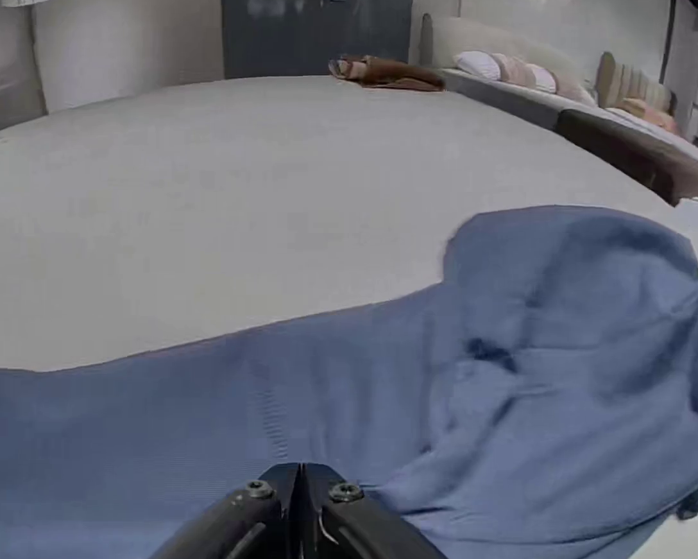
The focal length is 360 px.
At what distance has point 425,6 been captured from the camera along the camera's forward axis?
2423 mm

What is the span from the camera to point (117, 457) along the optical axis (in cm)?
12.3

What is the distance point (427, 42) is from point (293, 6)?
1.065 metres

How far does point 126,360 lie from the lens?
15.6 cm

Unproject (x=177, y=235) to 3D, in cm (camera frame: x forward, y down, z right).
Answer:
(24.7, -3.4, -12.5)

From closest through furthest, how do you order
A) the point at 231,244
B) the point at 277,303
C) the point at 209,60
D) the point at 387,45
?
the point at 277,303 → the point at 231,244 → the point at 209,60 → the point at 387,45

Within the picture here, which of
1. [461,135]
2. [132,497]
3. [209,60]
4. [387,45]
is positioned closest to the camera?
[132,497]

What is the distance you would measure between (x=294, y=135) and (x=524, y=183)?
0.987 ft

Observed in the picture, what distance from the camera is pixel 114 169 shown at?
1.197ft

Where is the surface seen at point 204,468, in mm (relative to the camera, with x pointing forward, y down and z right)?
(129, 78, -59)

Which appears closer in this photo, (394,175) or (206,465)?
(206,465)

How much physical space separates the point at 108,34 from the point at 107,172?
2.523m

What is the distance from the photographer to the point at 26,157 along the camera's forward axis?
0.466m

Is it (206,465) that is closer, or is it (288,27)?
(206,465)

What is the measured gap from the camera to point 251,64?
2.349 metres

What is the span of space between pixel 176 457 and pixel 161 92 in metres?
1.109

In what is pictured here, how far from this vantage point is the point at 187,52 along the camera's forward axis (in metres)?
2.121

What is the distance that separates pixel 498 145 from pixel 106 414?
1.972 feet

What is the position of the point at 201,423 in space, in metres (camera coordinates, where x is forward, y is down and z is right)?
(0.142, 0.063, -0.064)

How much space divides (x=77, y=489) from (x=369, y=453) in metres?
0.129

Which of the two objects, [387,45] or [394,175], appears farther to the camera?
[387,45]

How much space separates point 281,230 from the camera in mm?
260

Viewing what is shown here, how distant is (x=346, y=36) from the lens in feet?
8.022
